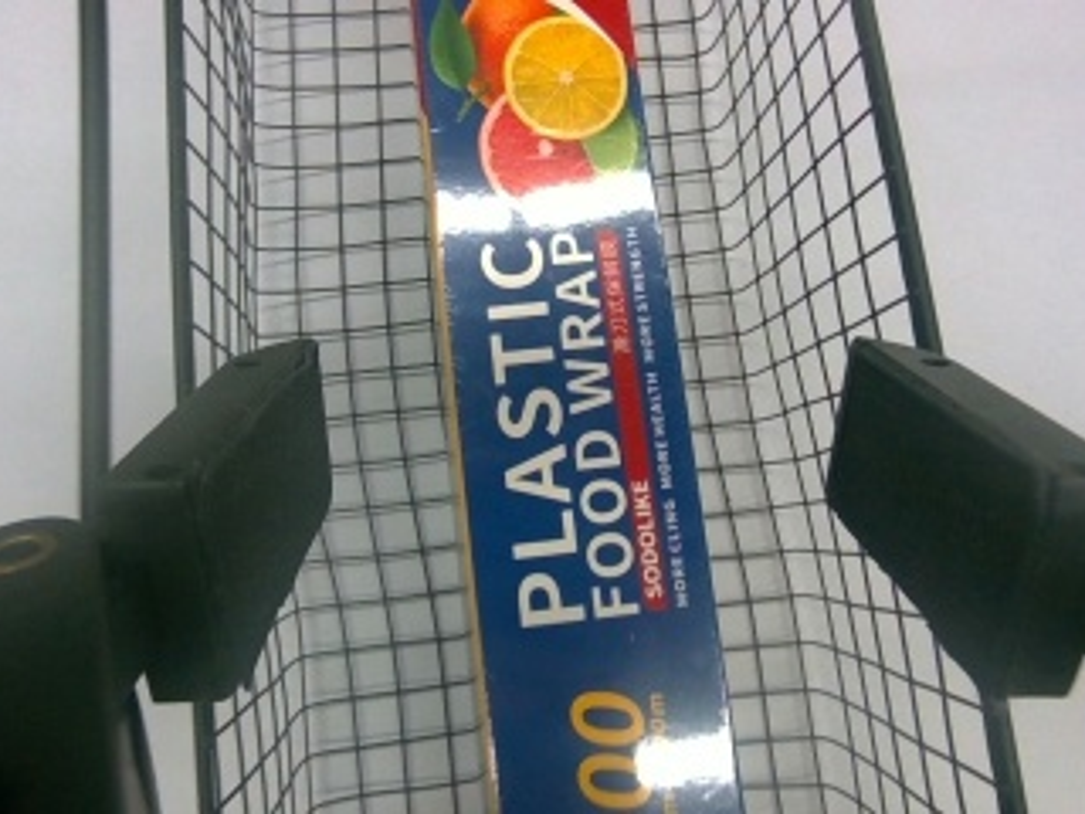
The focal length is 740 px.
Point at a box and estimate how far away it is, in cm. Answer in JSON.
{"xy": [588, 568], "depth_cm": 15.6}
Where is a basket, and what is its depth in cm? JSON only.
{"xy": [869, 730], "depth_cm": 20.8}
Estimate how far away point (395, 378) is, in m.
0.22
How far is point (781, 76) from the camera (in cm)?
23.6
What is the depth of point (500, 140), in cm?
16.9
